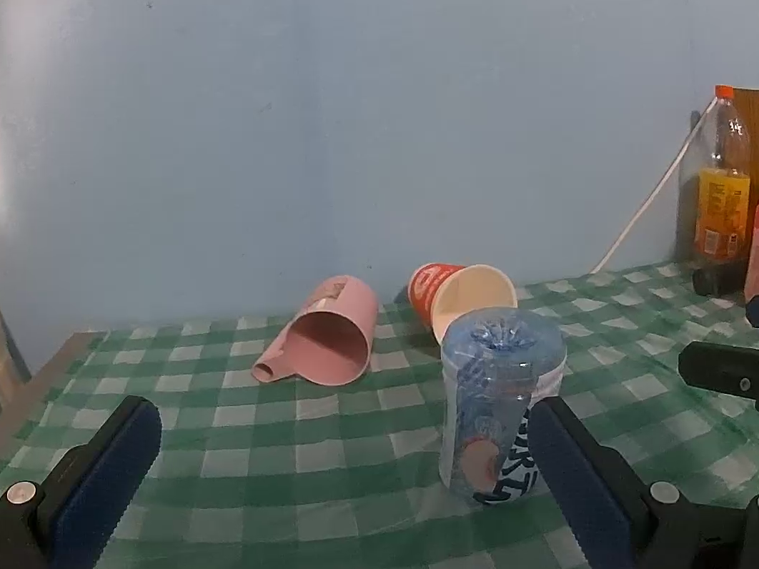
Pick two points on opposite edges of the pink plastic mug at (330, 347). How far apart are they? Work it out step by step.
Actual size ≈ 7.9 cm
Opposite edges: (294, 316), (362, 374)
Size in the image = √((362 − 294)² + (374 − 316)²) = 89 px
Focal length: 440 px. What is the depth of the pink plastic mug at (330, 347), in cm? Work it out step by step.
Distance from the camera = focal length × actual size ÷ size in the image = 440 × 7.9 ÷ 89 = 39.1 cm
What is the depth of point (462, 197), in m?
0.494
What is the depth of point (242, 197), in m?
0.480
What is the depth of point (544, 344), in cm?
21.3
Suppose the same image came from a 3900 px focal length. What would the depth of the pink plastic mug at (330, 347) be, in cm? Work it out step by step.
Distance from the camera = focal length × actual size ÷ size in the image = 3900 × 7.9 ÷ 89 = 346.2 cm
